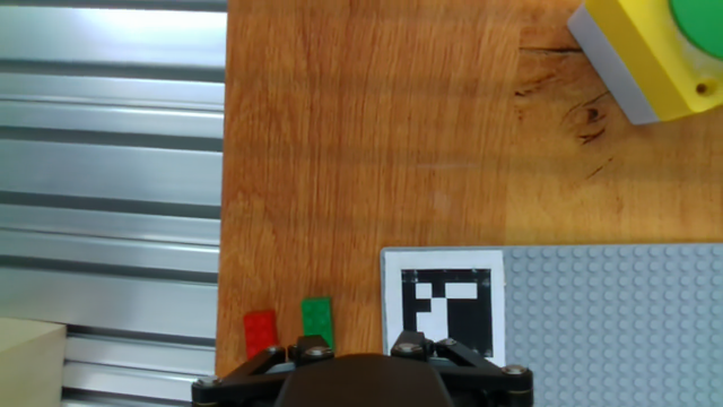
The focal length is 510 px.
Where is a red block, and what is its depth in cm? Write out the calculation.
Position in the image: (260, 331)
Endpoints: (244, 335), (277, 332)
Apparent size = √((277 − 244)² + (335 − 332)²) = 33 px
Physical size ≈ 1.9 cm
Distance from the camera = focal length × physical size / apparent size = 510 × 1.9 / 33 = 29.4 cm
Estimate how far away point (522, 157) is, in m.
0.282
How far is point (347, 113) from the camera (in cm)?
28.9
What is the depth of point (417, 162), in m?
0.287
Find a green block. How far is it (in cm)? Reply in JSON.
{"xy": [319, 320], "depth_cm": 28.8}
